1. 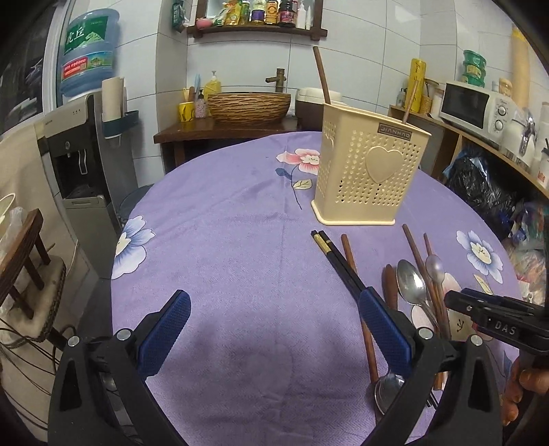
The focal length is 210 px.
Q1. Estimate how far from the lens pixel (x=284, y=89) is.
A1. approximately 102.8cm

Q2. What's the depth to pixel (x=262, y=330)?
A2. approximately 16.3cm

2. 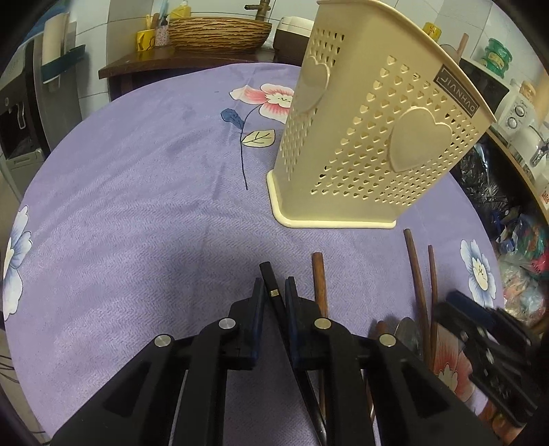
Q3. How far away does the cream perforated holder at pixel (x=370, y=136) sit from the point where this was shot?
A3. approximately 9.5cm

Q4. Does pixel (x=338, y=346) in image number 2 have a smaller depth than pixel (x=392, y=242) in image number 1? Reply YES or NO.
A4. YES

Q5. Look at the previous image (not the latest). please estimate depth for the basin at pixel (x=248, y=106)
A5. approximately 71.8cm

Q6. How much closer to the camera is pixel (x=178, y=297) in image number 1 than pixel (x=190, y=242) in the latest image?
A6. 3.6cm

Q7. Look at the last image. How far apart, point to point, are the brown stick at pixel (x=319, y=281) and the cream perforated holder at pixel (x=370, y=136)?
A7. approximately 9.7cm

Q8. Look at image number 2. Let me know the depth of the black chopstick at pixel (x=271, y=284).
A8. approximately 13.0cm

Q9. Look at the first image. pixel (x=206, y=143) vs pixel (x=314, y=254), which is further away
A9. pixel (x=206, y=143)

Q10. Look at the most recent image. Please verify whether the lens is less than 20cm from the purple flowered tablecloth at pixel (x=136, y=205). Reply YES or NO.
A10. YES

